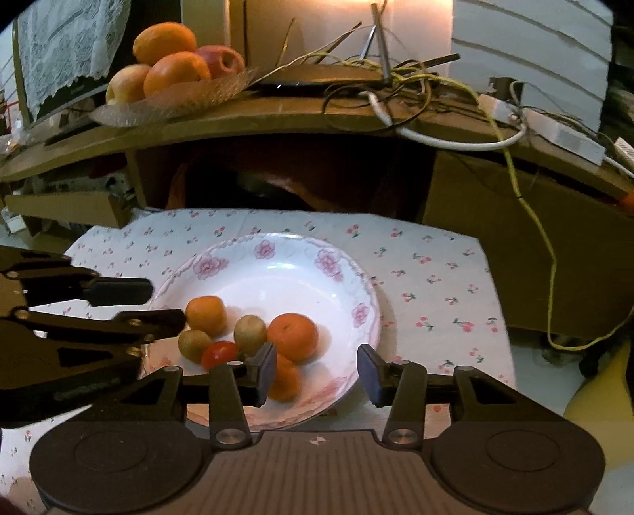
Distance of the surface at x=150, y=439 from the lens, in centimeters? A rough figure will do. Maybe 5 cm.
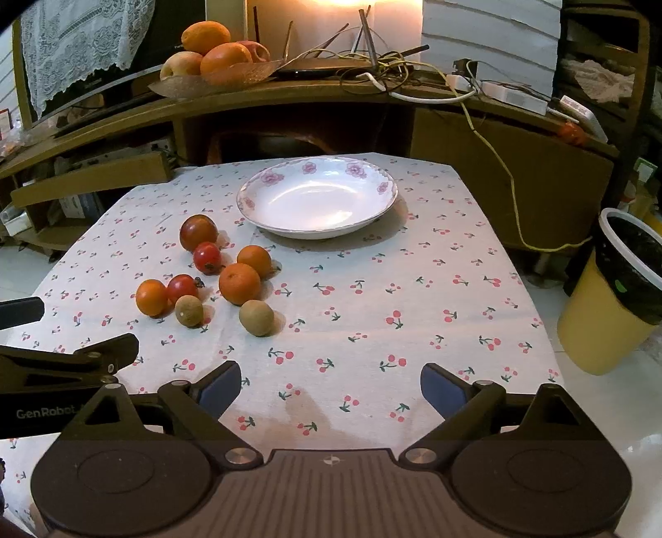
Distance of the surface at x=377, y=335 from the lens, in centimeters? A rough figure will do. Maybe 22 cm.
